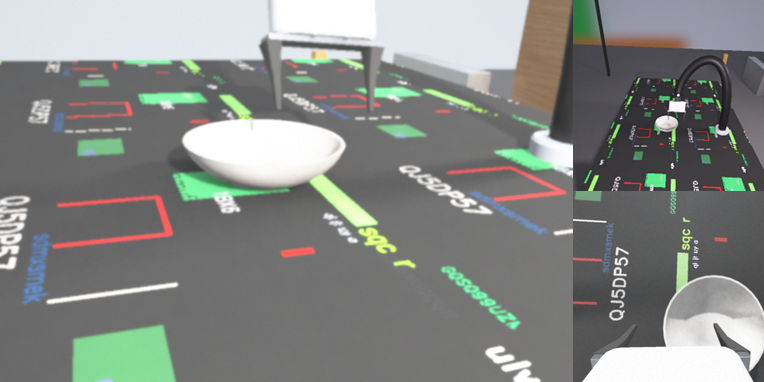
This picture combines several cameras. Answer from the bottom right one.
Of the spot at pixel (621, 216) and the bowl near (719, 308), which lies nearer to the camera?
the bowl near (719, 308)
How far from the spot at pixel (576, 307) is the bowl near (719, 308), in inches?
9.5 in
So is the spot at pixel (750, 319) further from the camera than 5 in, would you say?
yes
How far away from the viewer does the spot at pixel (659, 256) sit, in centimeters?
25.3 cm
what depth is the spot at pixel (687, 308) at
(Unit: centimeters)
23.0 cm
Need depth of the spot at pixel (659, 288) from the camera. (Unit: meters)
0.244 m
